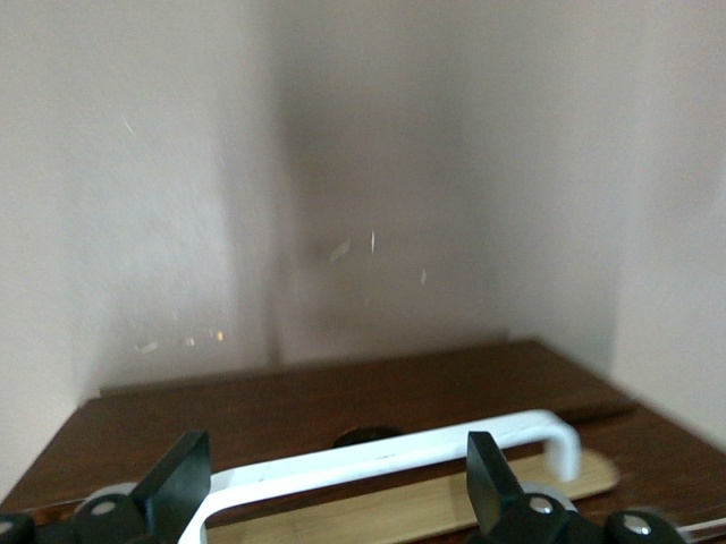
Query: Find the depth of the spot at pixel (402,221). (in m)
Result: 0.316
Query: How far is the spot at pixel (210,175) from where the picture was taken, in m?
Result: 0.279
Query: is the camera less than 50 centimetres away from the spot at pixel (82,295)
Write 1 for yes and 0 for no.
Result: 1
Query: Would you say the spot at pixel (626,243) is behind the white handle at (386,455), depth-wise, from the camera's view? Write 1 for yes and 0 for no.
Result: 1
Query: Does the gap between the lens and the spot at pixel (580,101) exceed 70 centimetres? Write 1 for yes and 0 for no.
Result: 0
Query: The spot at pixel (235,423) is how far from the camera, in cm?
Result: 25.0
